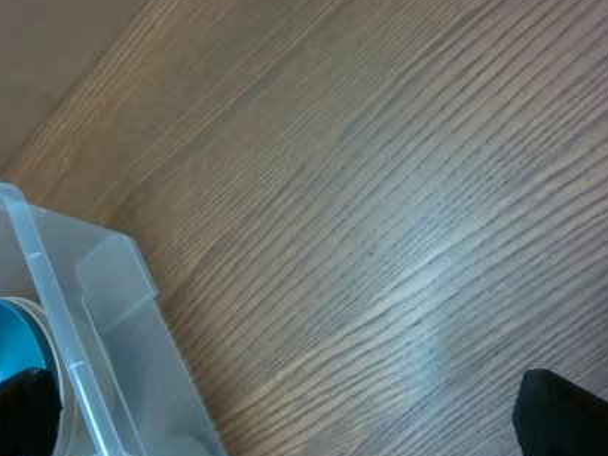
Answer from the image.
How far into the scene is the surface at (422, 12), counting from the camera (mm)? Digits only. 370
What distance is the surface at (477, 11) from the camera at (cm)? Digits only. 35.5
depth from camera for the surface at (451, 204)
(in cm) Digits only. 34.5
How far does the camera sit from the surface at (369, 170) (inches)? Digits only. 14.6
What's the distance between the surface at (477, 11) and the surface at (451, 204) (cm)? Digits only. 14.4
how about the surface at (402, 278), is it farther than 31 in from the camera No
